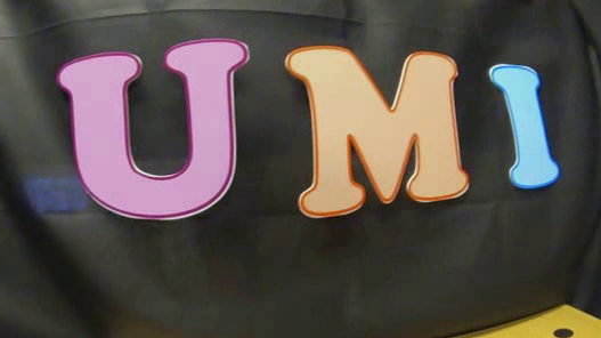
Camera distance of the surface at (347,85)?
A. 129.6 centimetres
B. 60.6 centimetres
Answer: B
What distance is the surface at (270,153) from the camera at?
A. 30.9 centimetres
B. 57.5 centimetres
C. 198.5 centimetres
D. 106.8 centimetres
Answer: B
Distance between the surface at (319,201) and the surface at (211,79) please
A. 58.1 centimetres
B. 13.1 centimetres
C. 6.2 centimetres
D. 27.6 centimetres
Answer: D
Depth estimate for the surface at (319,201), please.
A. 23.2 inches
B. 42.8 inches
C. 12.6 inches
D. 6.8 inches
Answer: A
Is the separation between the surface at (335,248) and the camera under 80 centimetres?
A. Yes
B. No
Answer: A
